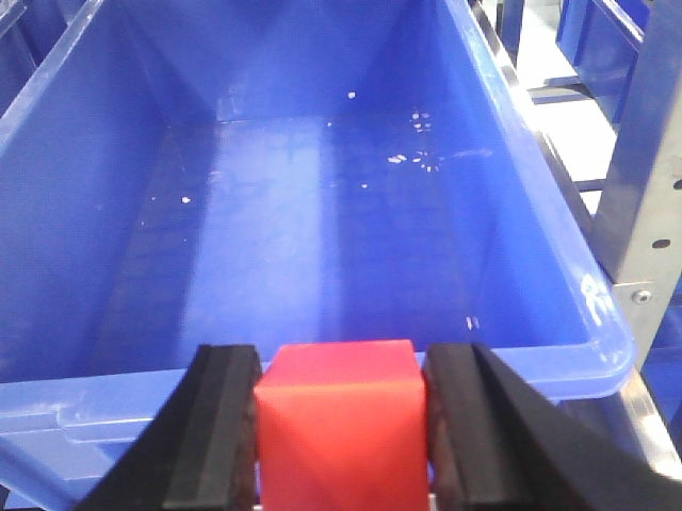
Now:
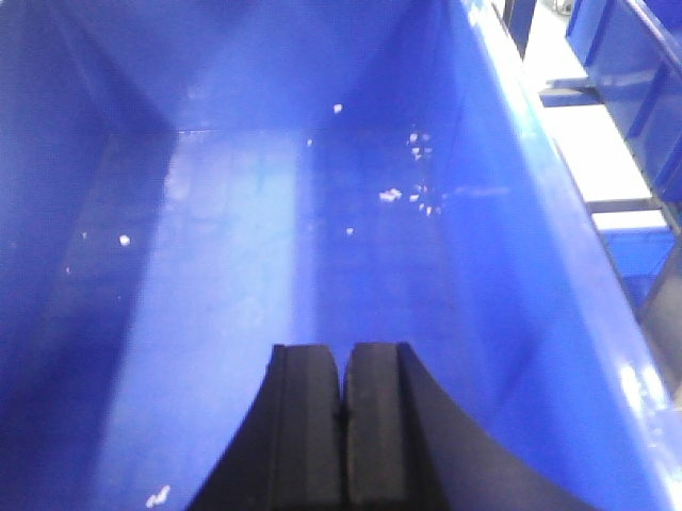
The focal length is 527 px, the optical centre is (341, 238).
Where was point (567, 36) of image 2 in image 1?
[557, 41]
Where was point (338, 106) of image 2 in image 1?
[352, 94]
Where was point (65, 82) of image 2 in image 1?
[136, 80]
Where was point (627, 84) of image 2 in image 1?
[609, 78]
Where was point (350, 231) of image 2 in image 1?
[364, 186]
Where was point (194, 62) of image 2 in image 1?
[235, 61]
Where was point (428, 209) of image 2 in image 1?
[428, 168]
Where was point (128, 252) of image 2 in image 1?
[189, 209]
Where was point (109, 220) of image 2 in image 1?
[172, 187]
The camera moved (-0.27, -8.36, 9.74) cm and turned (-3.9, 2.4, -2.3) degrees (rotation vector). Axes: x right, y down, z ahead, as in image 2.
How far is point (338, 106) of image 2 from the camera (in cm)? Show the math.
Match in image 1: (352, 94)
Lens distortion: small
Corrected for the turn = (352, 94) rotated by (3.9, -2.4, 2.3) degrees = (337, 55)
Disparity in y = 55 - 106 = -51 px
Pixels from centre = 55 - 238 = -183 px
Depth = (focal length * move down - pixels from centre * move ahead) / disparity = (527 * (-8.36) - (-183) * 9.74) / (-51) = (-4405.72 - (-1782.42)) / (-51) = -2623.3 / (-51) = 51.4 cm
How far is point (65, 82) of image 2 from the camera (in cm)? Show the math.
Match in image 1: (136, 80)
Lens distortion: small
Corrected for the turn = (136, 80) rotated by (3.9, -2.4, 2.3) degrees = (112, 28)
Disparity in y = 28 - 82 = -54 px
Pixels from centre = 28 - 238 = -210 px
Depth = (focal length * move down - pixels from centre * move ahead) / disparity = (527 * (-8.36) - (-210) * 9.74) / (-54) = (-4405.72 - (-2045.4)) / (-54) = -2360.32 / (-54) = 43.7 cm
